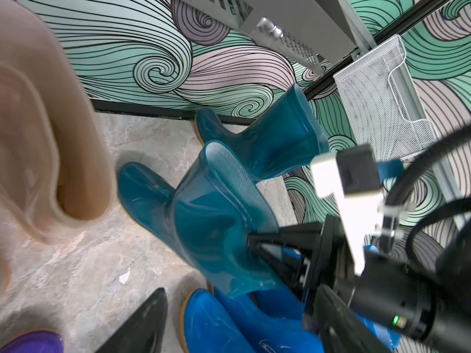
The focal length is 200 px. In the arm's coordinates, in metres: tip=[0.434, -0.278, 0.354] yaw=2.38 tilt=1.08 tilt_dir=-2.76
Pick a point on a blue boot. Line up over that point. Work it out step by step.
Blue boot: at (278, 145)
Where the gripper would land: (117, 288)
Gap right in the image ≈ 0.215 m
Gap up in the image ≈ 0.260 m
Image right, in the arm's axes = (cos(yaw), sin(yaw)) = (cos(2.38), sin(2.38)) = (-0.724, 0.690)
Image up, in the arm's axes = (-sin(yaw), cos(yaw)) = (-0.690, -0.724)
Move = gap right × image right + gap up × image up = 0.215 × (-0.724, 0.690) + 0.260 × (-0.690, -0.724) = (-0.335, -0.040) m
New position = tip + move = (0.434, -0.278) + (-0.335, -0.040) = (0.099, -0.318) m
Distance to move = √((-0.335)² + (-0.040)²) = 0.337 m
Lined up before the move (within 0.02 m)? 0.337 ≥ 0.02, so no
